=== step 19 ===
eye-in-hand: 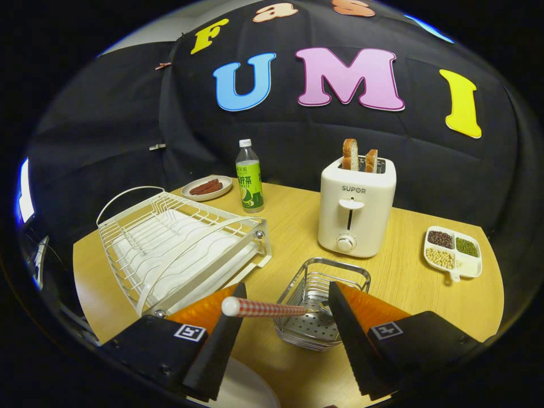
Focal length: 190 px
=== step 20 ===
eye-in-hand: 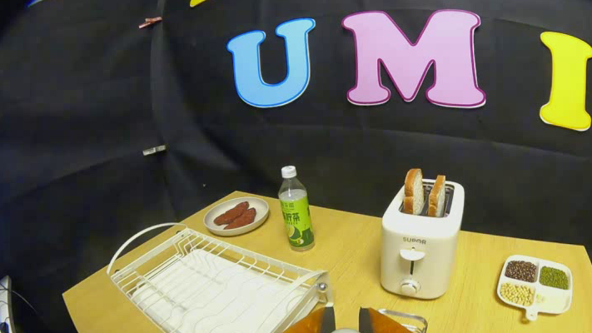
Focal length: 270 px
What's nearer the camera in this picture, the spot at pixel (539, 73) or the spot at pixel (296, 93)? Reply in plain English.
The spot at pixel (539, 73).

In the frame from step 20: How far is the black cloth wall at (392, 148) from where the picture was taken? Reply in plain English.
Somewhere near 66.2 centimetres.

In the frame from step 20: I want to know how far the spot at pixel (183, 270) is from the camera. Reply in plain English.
I'd estimate 55.2 centimetres.

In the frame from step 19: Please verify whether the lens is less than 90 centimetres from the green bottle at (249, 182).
yes

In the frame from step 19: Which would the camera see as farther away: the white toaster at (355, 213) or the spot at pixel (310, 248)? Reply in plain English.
The spot at pixel (310, 248) is further.

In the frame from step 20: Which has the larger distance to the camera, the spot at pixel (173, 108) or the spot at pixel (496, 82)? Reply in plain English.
The spot at pixel (173, 108) is the farther one.

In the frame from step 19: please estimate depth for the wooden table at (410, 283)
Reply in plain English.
Roughly 21.4 centimetres.

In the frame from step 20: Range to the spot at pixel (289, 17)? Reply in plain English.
Depth: 66.8 centimetres.

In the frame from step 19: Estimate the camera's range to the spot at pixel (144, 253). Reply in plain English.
33.7 centimetres from the camera.

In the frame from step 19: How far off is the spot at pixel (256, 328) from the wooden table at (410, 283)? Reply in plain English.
Looks like 25.5 centimetres.

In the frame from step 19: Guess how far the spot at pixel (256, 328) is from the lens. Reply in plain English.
About 19.2 centimetres from the camera.

